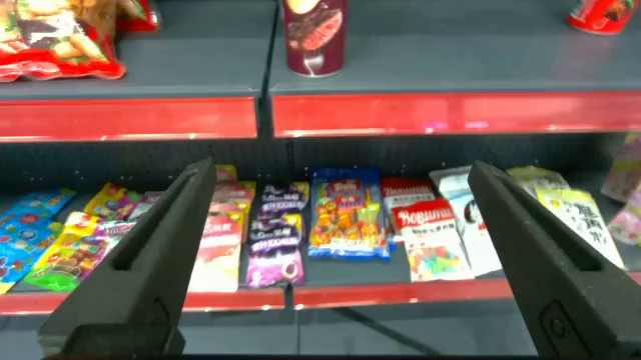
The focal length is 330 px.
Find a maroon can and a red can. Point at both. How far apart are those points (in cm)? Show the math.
Maroon can: pixel (314, 16), depth ~ 30.6 cm
Red can: pixel (599, 16), depth ~ 43.6 cm
Gap across the image ~ 38.0 cm
Depth gap = 43.6 - 30.6 = 13.0 cm
Total distance = sqrt(gap across the image**2 + depth gap**2) = sqrt(38.0**2 + 13.0**2) = 40.2 cm
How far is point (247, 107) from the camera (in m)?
0.33
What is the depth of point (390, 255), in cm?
66.5
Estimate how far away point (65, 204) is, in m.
0.75
